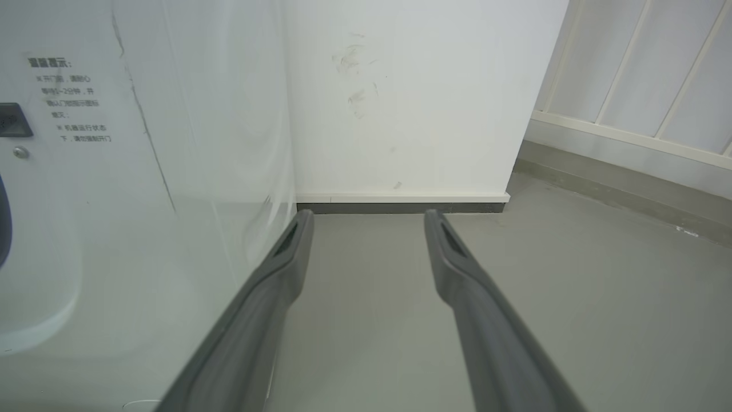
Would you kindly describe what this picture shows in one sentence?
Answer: The picture shows two grey gripper fingers above a plain grey floor, with a white appliance bearing printed Chinese text on the left, a scuffed white panel ahead, and a pale ribbed wall on the right.
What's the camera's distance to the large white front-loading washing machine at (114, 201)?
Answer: 18.3 cm
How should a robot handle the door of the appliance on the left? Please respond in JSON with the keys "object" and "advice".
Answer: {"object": "door of the white appliance", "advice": "Follow the notice printed on the front, wait until the machine has stopped running, and do not force the door open."}
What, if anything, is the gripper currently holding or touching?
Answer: The gripper does not appear to be holding anything, as the space between its two fingers is empty.
